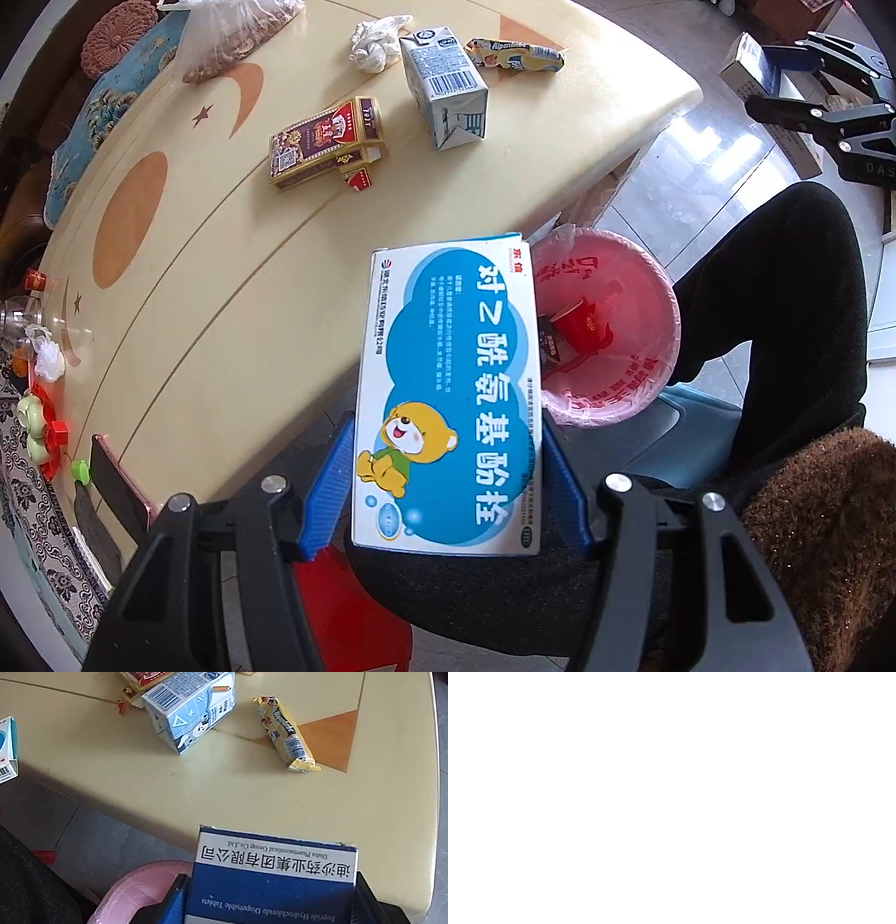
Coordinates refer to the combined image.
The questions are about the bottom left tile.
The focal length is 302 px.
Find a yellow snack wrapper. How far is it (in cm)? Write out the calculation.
Position in the image: (286, 733)
Opposite edges: (272, 743), (298, 728)
Size in the image = sqrt((298 - 272)^2 + (743 - 728)^2) = 30 px
Real size: about 3.0 cm
Distance = focal length * real size / size in the image = 302 * 3.0 / 30 = 30.2 cm
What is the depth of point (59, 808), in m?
0.743
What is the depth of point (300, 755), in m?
0.275
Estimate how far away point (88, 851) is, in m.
0.696
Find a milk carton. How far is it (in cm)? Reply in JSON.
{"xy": [191, 707], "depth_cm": 25.1}
